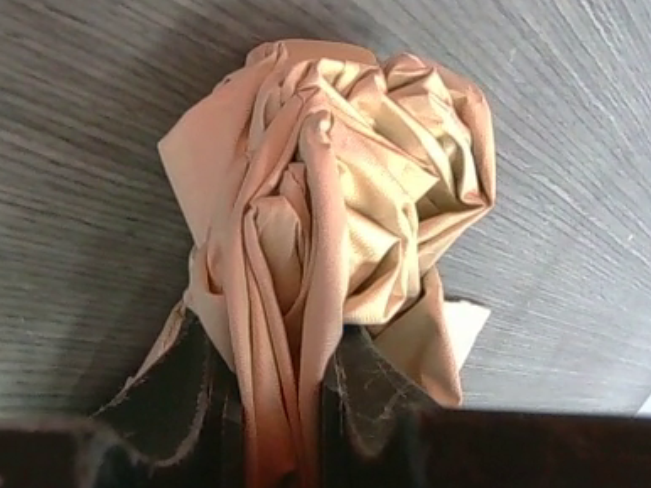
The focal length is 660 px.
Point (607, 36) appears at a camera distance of 23 cm.
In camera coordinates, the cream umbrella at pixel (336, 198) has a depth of 11 cm.
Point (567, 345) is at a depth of 40 cm.
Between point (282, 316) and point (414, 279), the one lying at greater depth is point (414, 279).
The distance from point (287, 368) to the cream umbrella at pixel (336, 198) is 3 cm.
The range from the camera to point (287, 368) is 11 cm.
